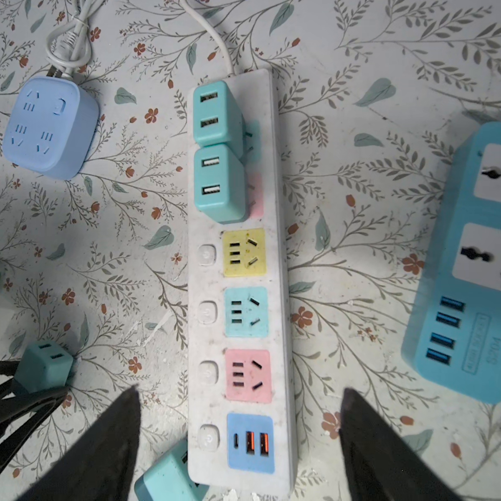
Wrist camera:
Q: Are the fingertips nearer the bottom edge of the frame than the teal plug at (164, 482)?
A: no
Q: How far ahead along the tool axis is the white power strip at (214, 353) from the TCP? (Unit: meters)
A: 0.094 meters
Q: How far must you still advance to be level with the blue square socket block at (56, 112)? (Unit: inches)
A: 10.5 inches
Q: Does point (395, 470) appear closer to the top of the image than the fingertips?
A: no
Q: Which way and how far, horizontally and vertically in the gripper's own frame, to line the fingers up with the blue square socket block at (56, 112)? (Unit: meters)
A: 0.192 meters left, 0.070 meters up
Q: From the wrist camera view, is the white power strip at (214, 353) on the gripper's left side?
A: yes
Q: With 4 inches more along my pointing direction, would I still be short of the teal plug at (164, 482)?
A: no
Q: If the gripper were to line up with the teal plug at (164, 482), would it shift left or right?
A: left
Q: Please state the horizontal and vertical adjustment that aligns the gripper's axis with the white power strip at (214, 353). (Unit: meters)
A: 0.018 meters left, 0.078 meters down
